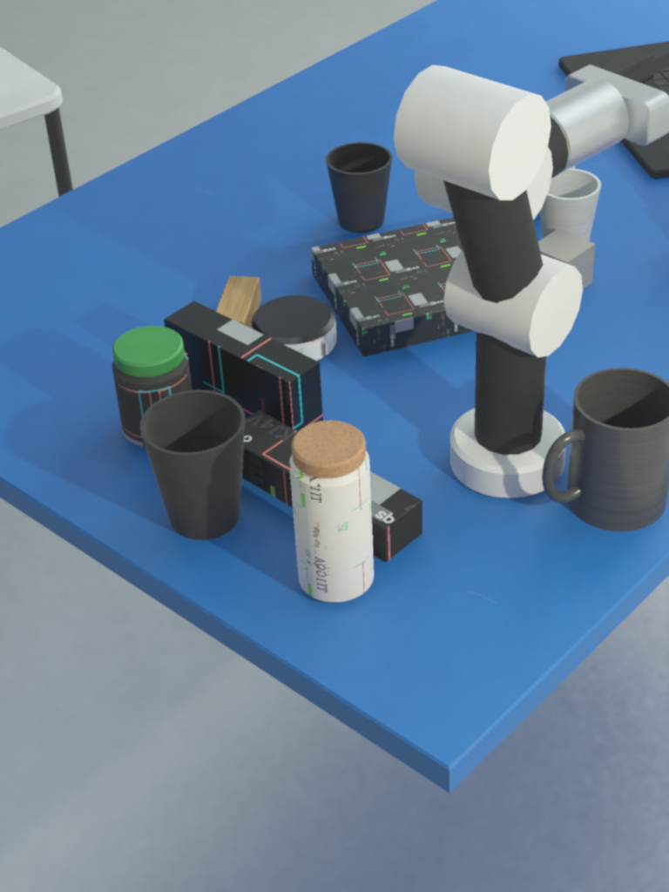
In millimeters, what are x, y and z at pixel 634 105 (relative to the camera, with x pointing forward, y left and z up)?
(1319, -259, 294)

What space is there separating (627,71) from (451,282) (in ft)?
0.954

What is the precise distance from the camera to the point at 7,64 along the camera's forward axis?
2.691 m

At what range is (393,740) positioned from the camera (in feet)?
3.808

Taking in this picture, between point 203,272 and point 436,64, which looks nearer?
point 203,272

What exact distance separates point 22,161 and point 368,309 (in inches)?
80.26

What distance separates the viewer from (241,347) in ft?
4.635

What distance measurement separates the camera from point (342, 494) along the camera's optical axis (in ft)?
3.890

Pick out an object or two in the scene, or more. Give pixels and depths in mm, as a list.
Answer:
- box [248, 367]: 1398 mm

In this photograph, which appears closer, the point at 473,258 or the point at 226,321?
the point at 473,258

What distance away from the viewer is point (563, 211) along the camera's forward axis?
5.274 ft

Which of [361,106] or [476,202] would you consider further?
[361,106]

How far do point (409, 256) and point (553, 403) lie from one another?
256 millimetres

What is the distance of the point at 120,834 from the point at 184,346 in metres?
0.788

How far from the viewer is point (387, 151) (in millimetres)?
1699

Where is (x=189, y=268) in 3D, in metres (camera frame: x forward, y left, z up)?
(1.678, 0.160, 0.195)

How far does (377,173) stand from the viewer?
5.471 ft

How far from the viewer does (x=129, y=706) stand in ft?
6.966
